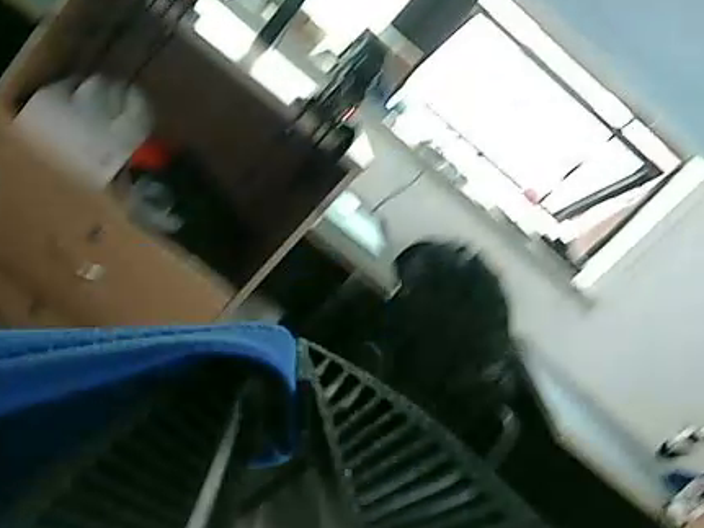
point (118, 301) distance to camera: 1.32 m.
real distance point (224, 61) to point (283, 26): 1.15 m.
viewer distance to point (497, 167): 2.60 m.
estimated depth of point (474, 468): 0.10 m.
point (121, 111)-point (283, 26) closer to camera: Point (121, 111).
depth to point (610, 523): 2.25 m.
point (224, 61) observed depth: 1.41 m.
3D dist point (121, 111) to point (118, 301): 0.37 m.
